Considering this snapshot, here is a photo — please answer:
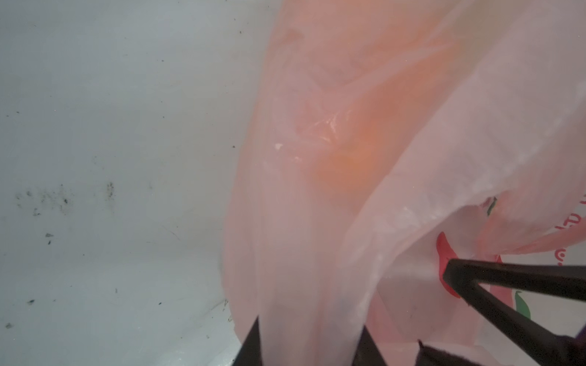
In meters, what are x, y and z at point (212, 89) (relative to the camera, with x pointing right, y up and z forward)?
(-0.062, 0.069, 0.195)

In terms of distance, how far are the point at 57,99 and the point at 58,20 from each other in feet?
0.180

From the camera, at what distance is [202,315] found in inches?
6.93

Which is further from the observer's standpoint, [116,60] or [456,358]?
[116,60]

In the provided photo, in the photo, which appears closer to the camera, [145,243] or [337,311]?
[337,311]

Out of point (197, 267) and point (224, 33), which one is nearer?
point (197, 267)

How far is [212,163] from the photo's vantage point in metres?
0.189

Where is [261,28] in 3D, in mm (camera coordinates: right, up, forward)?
(-26, 122, 206)

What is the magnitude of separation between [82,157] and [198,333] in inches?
5.32

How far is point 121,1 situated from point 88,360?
0.231 m

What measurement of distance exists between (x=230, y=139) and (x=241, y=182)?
0.105 ft

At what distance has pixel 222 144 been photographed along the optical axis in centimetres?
19.1

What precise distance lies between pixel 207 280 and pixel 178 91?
13.1 centimetres

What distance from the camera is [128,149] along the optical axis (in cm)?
18.0

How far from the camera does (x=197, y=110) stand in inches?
7.53

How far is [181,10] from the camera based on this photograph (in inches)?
7.76

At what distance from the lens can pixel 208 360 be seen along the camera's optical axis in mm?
173

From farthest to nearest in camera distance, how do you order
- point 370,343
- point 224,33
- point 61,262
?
point 224,33
point 61,262
point 370,343

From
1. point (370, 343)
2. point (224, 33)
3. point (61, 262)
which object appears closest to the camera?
point (370, 343)

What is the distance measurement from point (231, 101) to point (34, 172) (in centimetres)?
13.1

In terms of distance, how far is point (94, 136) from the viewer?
178mm

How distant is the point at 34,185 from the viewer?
0.169 m

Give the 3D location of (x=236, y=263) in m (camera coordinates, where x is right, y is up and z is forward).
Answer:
(-0.040, -0.054, 0.184)
